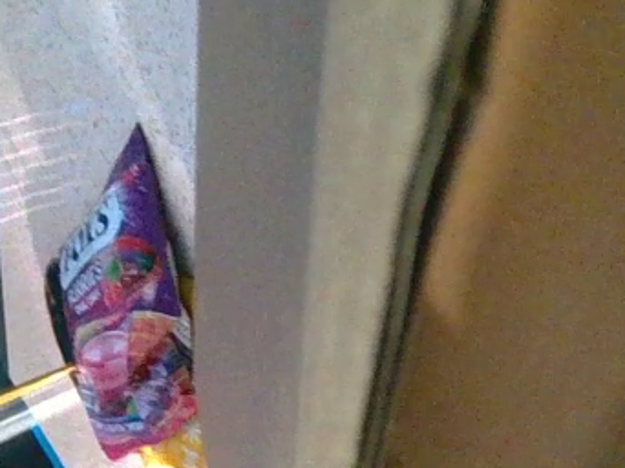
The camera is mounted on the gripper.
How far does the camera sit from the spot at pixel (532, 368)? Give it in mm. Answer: 227mm, roughly.
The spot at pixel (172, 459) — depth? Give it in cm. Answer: I'd say 41.2cm.
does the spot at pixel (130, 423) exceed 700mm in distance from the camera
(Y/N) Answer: N.
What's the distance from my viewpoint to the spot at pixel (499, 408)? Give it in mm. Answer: The depth is 242mm.
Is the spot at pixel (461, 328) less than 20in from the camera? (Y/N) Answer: Y.
